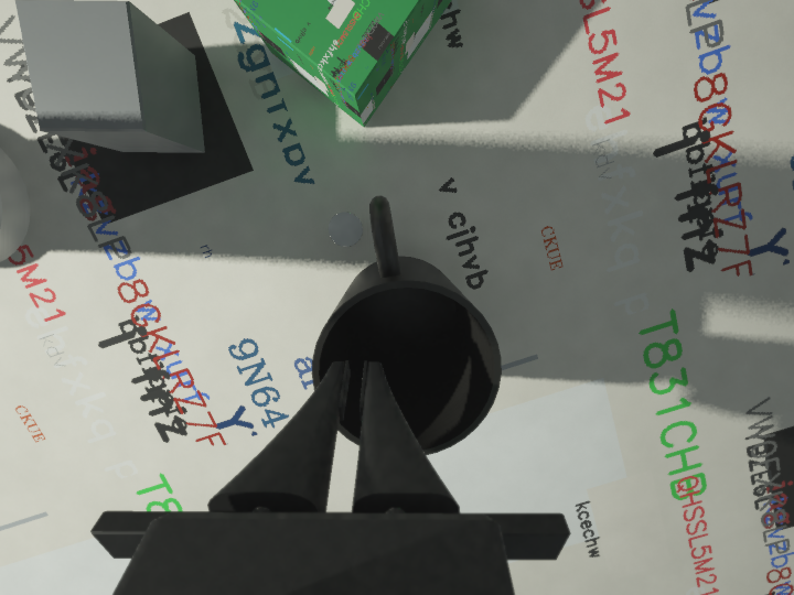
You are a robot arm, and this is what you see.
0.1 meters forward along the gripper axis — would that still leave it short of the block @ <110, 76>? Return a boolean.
false
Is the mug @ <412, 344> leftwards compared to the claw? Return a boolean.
false
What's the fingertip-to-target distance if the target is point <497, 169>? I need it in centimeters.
That's about 16 centimeters.
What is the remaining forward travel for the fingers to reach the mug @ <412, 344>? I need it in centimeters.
7 centimeters forward.
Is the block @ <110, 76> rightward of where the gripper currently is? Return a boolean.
false
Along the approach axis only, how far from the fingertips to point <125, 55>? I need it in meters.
Around 0.08 meters to go.
